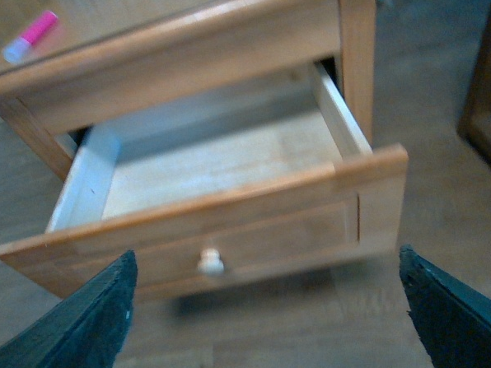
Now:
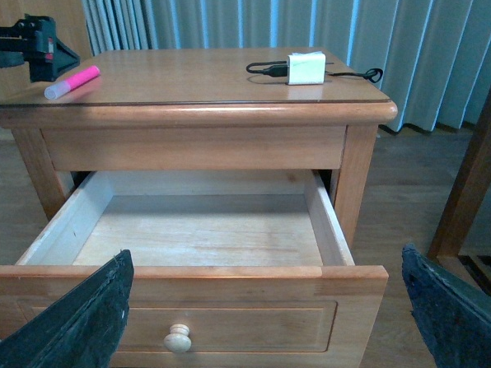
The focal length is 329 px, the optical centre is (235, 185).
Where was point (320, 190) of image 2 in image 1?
[324, 81]
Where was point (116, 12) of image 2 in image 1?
out of view
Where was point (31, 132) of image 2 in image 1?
[11, 104]
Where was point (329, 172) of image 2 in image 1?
[332, 57]
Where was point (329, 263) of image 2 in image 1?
[347, 156]
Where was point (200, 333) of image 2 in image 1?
[230, 252]
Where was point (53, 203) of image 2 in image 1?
[63, 168]
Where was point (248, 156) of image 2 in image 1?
[236, 63]
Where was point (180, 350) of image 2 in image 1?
[215, 272]
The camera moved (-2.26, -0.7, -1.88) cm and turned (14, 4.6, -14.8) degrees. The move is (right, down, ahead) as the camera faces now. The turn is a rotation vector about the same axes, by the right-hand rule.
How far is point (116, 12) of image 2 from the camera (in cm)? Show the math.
Same point in image 1: out of view, so can't triangulate
Estimated depth ≈ 129.5 cm
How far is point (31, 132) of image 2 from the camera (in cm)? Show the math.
Same point in image 1: (11, 104)
Lens distortion: small
Corrected for the turn = (11, 104) rotated by (-14, -4.6, 14.8) degrees = (2, 125)
Disparity in x = 2 - 31 = -29 px
Pixels from centre = 2 - 235 = -233 px
Depth = (focal length * move right - pixels from centre * move ahead) / disparity = (329 * (-2.26) - (-233) * (-1.88)) / (-29) = (-743.54 - 438.04) / (-29) = -1181.58 / (-29) = 40.7 cm
